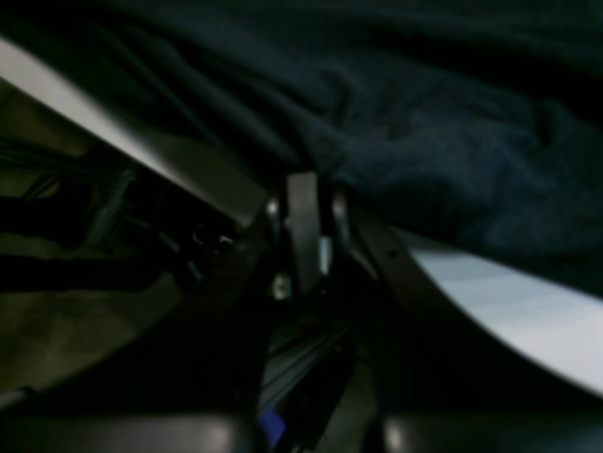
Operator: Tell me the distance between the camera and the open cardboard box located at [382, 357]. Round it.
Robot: I can't spot any open cardboard box.
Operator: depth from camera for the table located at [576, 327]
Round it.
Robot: From the lens, the table located at [576, 327] is about 13 centimeters away.
